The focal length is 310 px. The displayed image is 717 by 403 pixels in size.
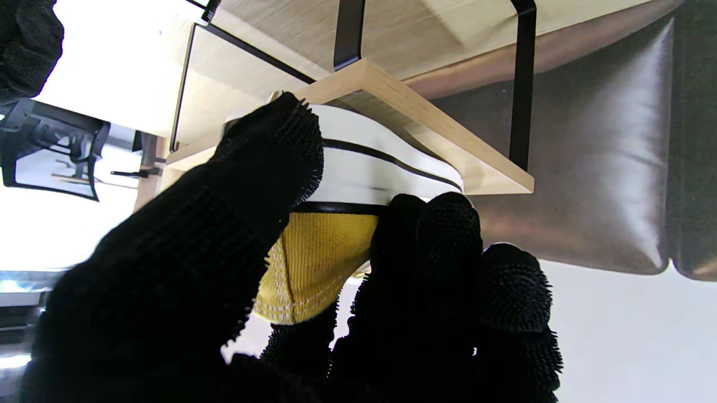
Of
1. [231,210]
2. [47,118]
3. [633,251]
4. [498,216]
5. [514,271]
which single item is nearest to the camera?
[231,210]

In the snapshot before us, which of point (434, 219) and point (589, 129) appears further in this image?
point (589, 129)

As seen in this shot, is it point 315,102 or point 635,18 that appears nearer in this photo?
point 315,102

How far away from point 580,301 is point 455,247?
20.4cm

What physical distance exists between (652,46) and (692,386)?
0.24 meters

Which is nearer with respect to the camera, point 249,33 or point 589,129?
point 589,129

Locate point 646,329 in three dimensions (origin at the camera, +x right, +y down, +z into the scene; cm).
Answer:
(20.2, 7.9, 20.5)

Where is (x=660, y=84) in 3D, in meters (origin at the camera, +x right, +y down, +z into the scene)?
(0.233, -0.097, 0.225)

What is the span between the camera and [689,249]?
0.20 m

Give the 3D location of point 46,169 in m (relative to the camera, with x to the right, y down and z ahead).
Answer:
(-1.867, -0.275, 1.854)

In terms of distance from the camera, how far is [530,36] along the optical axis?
25.0 centimetres

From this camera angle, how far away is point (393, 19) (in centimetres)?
29.6

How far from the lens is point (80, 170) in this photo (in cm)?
200.1

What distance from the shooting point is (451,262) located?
0.10 m

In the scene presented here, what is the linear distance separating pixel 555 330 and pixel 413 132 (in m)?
0.21

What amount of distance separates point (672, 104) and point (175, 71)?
23.61 inches

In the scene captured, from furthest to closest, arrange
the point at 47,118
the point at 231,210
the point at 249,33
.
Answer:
the point at 47,118
the point at 249,33
the point at 231,210

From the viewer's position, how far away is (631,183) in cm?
22.8

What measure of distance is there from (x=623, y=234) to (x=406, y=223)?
0.21m

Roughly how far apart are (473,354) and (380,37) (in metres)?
0.33

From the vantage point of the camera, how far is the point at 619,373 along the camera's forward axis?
0.683ft

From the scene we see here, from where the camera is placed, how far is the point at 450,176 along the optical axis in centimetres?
18.0

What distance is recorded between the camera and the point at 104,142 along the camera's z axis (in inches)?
80.24
